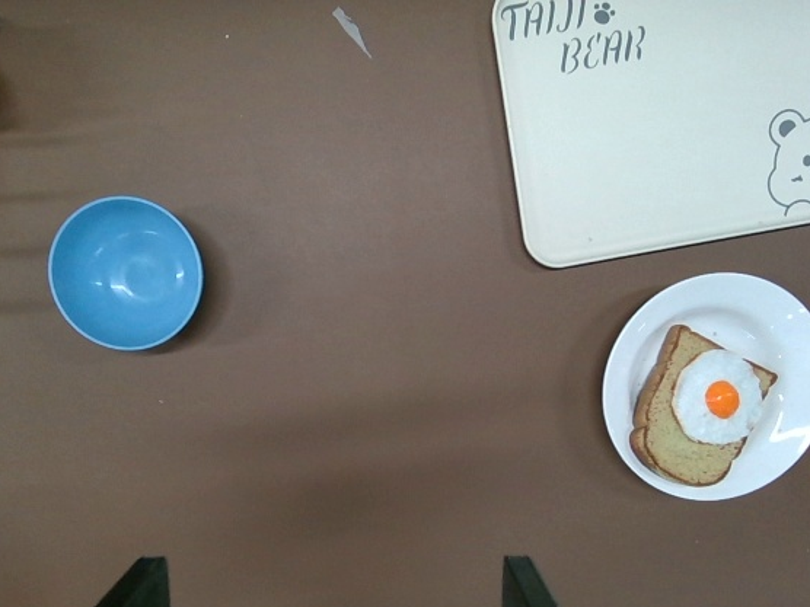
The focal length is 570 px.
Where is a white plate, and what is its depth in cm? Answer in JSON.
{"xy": [742, 312], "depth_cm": 54.1}
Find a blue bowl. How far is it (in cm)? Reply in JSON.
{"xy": [124, 261], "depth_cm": 53.3}
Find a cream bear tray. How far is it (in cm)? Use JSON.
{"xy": [670, 124], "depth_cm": 53.6}
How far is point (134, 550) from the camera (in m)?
0.577
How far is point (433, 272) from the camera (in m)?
0.550
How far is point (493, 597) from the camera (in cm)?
59.0
